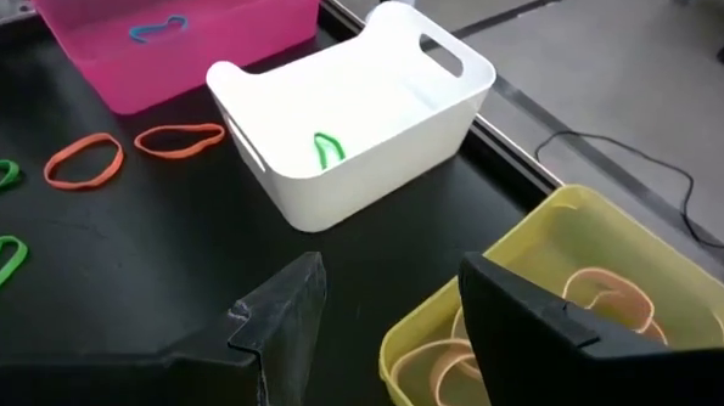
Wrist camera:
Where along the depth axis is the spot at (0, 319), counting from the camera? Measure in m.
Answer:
0.26 m.
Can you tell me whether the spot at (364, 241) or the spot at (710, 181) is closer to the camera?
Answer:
The spot at (364, 241).
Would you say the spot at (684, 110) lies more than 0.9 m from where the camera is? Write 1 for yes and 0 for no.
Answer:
1
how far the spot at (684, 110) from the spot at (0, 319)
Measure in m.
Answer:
2.21 m.
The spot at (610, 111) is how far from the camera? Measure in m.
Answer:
1.66 m.
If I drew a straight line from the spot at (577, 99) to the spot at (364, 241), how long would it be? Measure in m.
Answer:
1.74 m.
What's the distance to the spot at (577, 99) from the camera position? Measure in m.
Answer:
1.70 m.
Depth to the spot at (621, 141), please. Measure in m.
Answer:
1.56 m.
